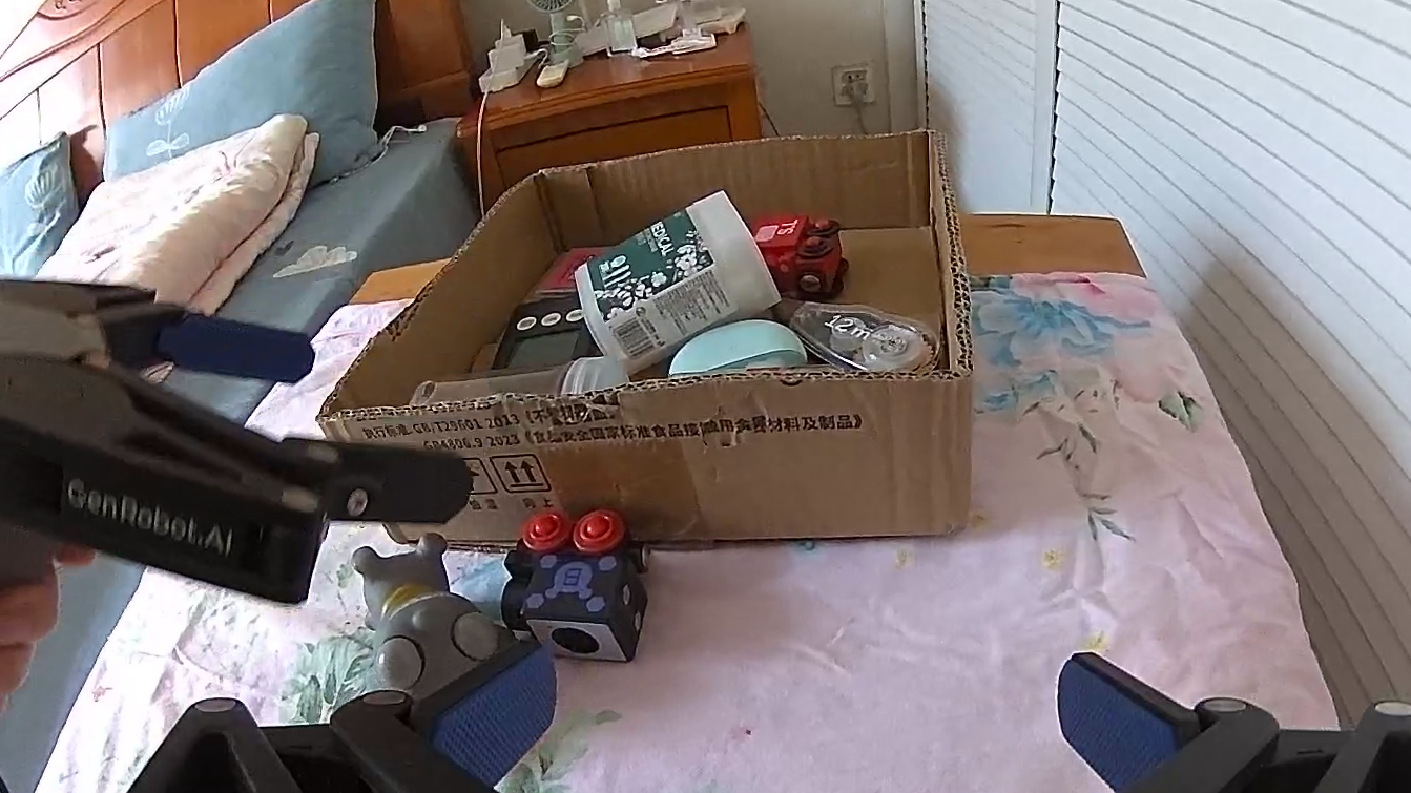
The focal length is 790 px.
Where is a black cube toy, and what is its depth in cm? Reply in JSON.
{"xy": [576, 593], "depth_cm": 25.7}
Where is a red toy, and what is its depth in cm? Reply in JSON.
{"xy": [804, 247], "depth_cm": 38.3}
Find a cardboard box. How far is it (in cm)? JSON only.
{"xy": [804, 451], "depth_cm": 26.1}
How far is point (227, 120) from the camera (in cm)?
94.5
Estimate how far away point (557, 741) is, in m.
0.246
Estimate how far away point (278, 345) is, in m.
0.209
